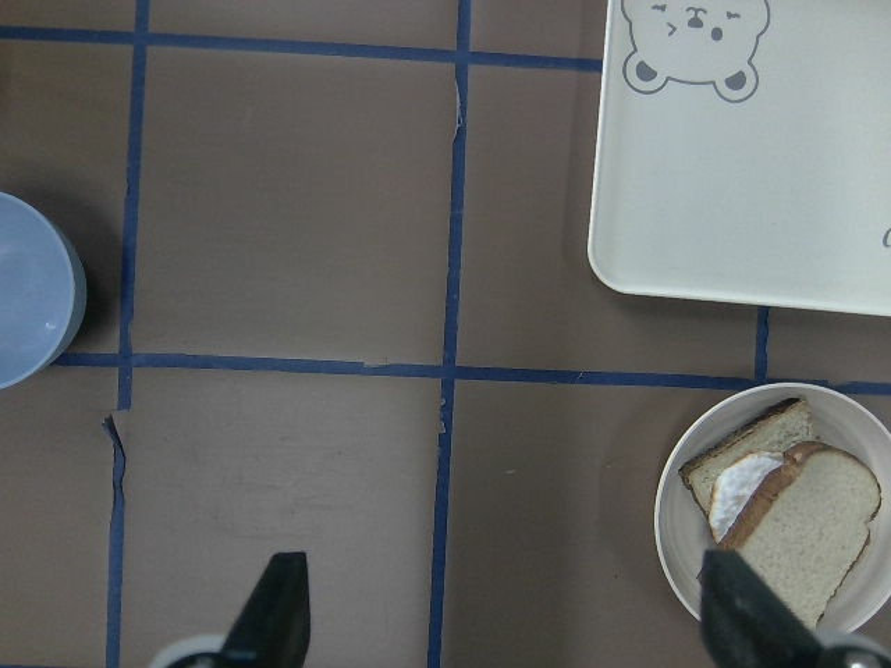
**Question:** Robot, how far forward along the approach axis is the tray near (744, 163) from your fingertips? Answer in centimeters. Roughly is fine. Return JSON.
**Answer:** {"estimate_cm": 35}

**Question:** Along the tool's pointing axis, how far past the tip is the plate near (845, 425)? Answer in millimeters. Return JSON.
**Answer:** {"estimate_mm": 326}

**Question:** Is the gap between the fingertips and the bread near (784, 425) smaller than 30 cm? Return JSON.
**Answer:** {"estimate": false}

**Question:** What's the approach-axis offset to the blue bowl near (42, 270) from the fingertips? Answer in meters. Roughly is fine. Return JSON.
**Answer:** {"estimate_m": 0.31}

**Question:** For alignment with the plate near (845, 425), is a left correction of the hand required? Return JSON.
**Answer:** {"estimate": false}

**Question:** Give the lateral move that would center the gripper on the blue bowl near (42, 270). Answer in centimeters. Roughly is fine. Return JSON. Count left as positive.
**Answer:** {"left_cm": 31}

